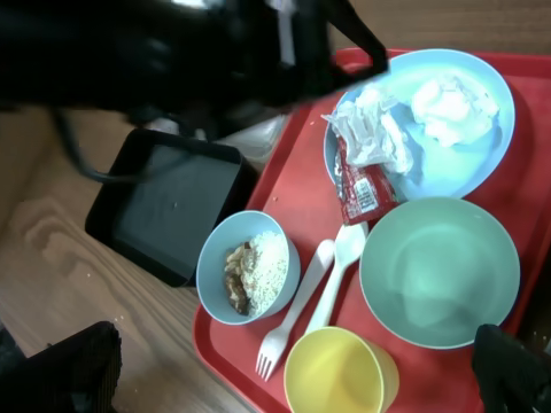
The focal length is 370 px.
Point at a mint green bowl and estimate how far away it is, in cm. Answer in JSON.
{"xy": [441, 257], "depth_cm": 33.1}
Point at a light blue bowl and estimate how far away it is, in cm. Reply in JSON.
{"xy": [249, 223], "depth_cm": 41.7}
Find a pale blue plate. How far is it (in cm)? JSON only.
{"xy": [454, 168], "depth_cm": 35.4}
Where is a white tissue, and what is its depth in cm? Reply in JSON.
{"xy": [454, 104], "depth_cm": 35.8}
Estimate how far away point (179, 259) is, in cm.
50.0
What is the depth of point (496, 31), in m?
0.384
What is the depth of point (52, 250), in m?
0.678
